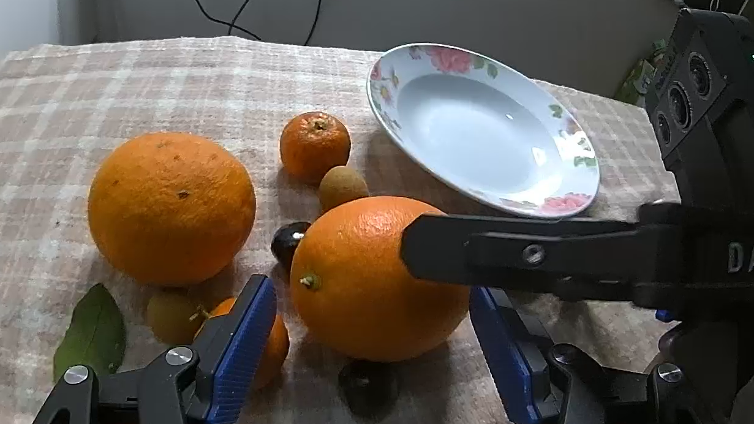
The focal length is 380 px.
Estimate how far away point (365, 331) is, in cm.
10.9
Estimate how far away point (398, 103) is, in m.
0.252
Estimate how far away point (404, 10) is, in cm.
59.2
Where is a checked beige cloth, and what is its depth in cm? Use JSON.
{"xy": [74, 95], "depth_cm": 20.5}
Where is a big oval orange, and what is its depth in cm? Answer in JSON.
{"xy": [375, 285], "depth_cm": 10.8}
